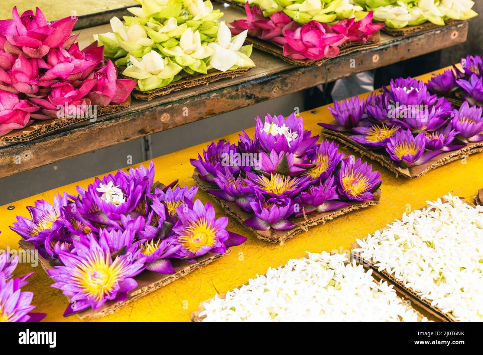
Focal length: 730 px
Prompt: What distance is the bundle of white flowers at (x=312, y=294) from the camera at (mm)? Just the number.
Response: 930

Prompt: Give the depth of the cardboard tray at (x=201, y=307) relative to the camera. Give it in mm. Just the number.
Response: 946

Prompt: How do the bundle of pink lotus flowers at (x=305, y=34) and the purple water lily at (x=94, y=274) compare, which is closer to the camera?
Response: purple water lily

